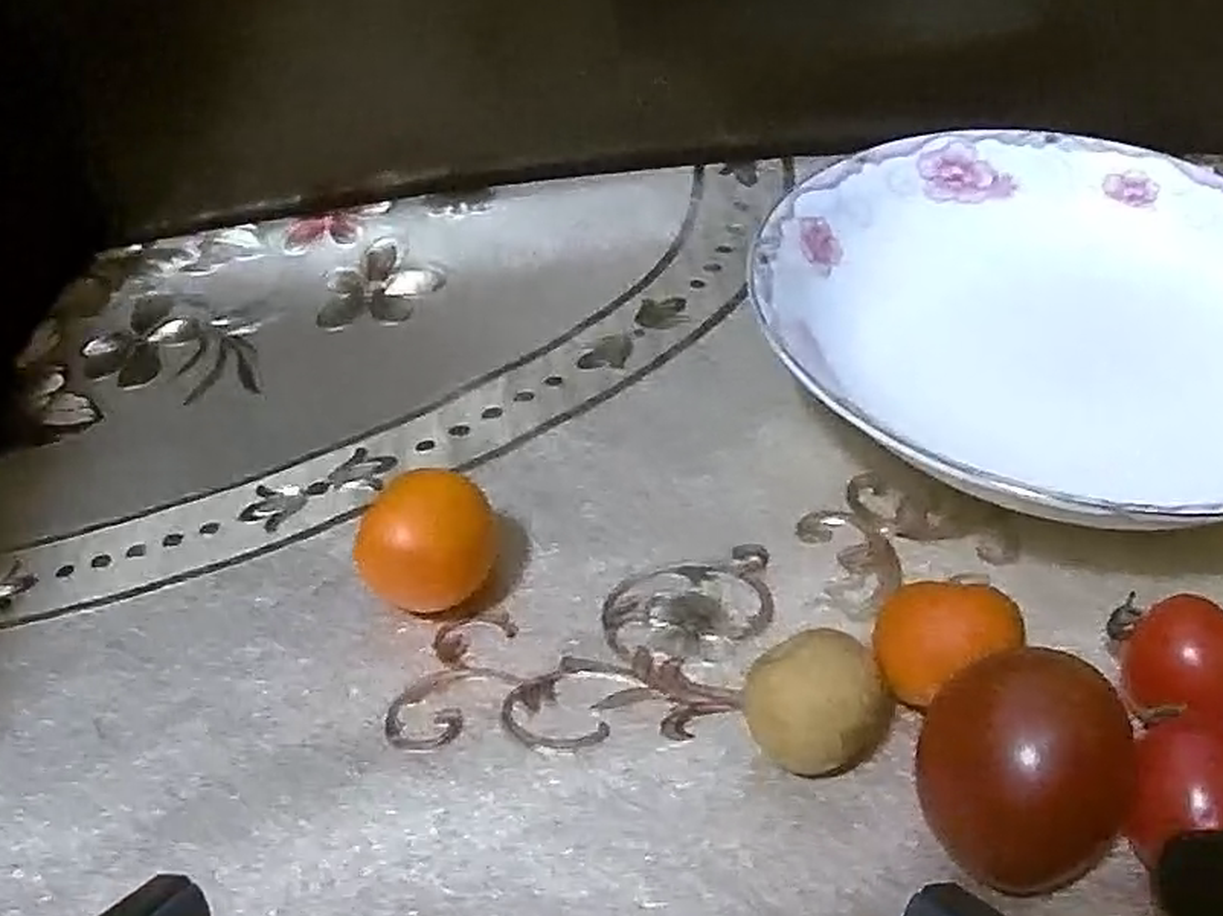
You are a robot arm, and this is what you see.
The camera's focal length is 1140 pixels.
Is the yellow-green fruit at (815, 697) or is the white flowered plate at (1094, 331) the farther one from the camera?
The white flowered plate

Grasp planning: width of the yellow-green fruit at (815, 697)? No need to be exact.
27 millimetres

